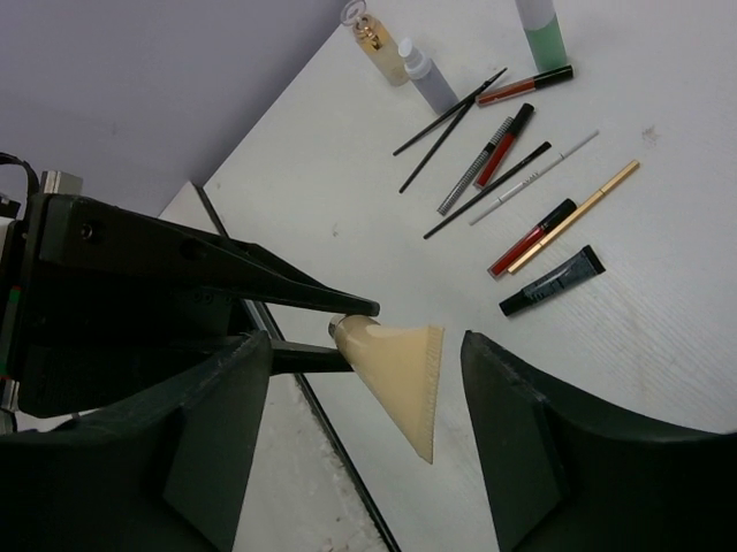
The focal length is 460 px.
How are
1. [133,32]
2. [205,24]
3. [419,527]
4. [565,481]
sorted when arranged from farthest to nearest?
[205,24]
[133,32]
[419,527]
[565,481]

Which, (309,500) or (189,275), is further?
(309,500)

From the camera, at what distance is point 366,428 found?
487mm

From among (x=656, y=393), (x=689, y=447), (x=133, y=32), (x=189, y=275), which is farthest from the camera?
(x=133, y=32)

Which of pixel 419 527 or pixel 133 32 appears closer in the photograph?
pixel 419 527

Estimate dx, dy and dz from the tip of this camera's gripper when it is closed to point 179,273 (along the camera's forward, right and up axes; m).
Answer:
(0.012, -0.066, 0.021)

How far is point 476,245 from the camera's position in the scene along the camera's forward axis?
479 millimetres

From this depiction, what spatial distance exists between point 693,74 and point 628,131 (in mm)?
72

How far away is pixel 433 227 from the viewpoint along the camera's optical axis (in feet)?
1.678

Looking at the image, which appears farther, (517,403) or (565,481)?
(517,403)

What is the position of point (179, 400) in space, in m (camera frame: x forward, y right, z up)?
(0.085, -0.035, -0.024)

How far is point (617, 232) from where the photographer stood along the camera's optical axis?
40.9 cm

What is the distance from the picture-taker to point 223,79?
0.697 m

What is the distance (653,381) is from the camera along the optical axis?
0.364 metres

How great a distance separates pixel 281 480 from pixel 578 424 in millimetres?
522

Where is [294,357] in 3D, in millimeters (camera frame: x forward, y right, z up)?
(181, -28, -33)

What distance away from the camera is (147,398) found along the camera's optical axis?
88 mm

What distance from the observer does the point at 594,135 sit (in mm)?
444

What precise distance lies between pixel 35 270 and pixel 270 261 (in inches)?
3.13

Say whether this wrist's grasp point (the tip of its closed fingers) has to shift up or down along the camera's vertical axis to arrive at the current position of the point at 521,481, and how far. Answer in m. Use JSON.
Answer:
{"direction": "down", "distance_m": 0.020}

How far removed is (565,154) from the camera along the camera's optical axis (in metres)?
0.452

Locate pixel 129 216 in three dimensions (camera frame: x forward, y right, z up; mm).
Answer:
(150, -78, 19)

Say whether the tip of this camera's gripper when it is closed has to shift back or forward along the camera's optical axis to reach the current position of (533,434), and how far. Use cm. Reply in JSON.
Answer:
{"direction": "back", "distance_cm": 6.7}

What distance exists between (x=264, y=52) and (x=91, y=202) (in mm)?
647

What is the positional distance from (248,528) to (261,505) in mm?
34

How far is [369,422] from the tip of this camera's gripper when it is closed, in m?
0.365

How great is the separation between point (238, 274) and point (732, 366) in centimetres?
37.6
